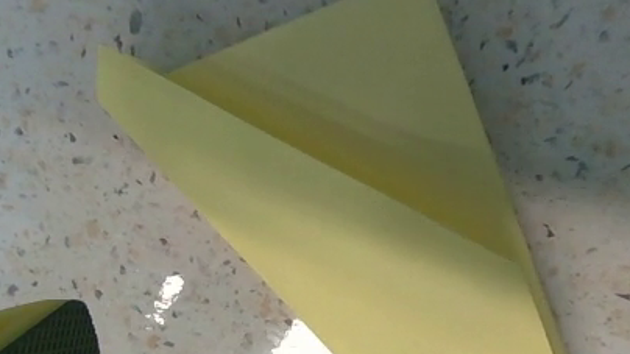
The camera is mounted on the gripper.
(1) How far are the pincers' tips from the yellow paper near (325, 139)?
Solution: The yellow paper near (325, 139) is 55mm away.
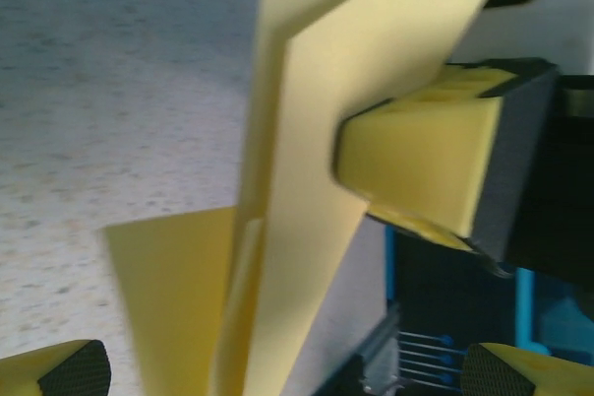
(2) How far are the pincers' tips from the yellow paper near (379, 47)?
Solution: The yellow paper near (379, 47) is 79mm away.
